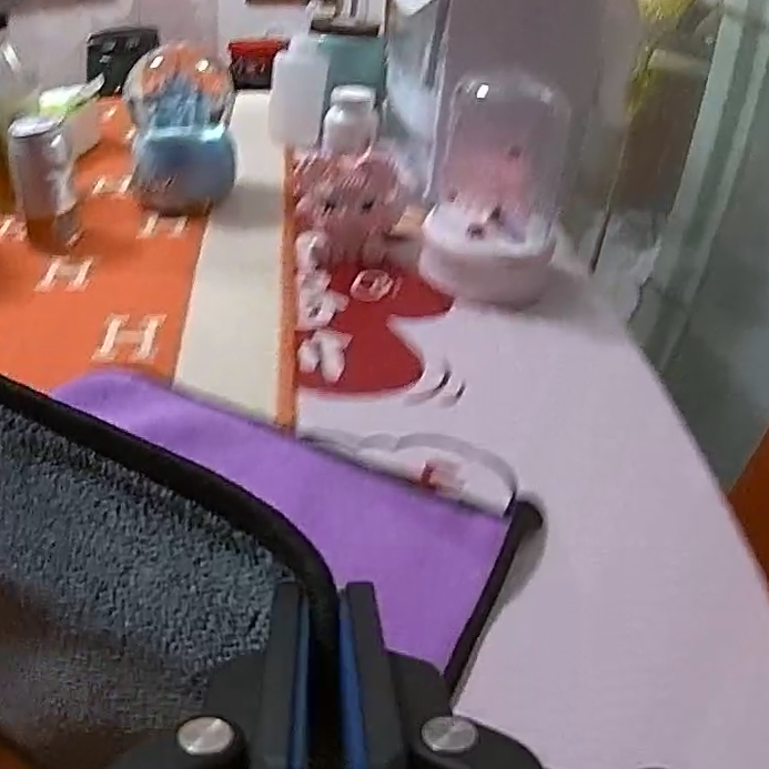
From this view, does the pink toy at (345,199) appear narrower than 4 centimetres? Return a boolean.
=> False
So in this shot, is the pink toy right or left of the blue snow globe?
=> Right
